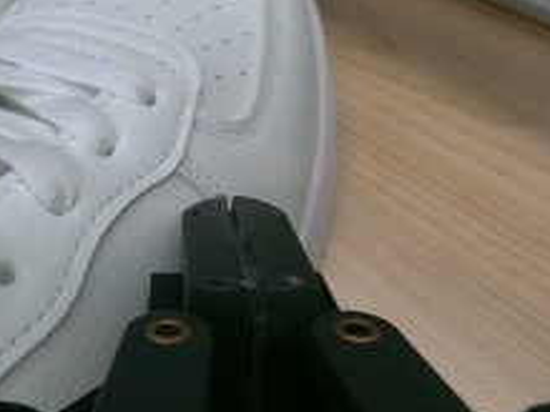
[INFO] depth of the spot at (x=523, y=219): 170 mm.
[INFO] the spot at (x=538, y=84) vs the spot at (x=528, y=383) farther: The spot at (x=538, y=84).
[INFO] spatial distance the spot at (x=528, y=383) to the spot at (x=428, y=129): 79 mm.
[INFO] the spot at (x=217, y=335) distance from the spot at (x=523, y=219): 122 mm.
